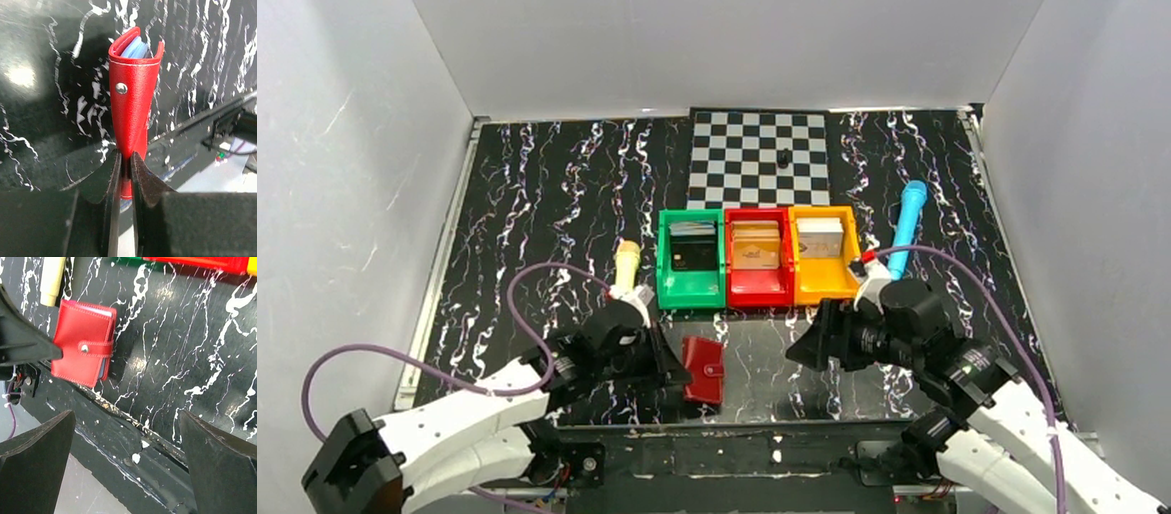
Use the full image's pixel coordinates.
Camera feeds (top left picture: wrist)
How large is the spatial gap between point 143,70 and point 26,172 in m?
0.12

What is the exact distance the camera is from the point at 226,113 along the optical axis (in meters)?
0.41

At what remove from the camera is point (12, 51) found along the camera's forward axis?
0.422ft

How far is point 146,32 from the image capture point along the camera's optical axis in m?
0.20

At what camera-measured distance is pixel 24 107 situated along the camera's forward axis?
14.6cm

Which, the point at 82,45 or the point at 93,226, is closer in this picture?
the point at 93,226

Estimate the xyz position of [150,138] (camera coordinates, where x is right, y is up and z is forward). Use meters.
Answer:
(0.028, -0.012, 0.265)

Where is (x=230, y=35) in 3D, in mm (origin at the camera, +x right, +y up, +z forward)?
(152, 137, 310)

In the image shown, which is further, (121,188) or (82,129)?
(82,129)

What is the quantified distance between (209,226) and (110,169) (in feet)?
0.25

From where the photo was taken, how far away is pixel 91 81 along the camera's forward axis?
0.575 feet

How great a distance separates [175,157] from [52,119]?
0.23 m

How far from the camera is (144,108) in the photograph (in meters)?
0.12

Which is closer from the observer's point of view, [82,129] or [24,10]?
[24,10]

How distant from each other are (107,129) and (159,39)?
10.4cm

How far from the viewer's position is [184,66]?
0.26m

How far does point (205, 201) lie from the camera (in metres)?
0.03
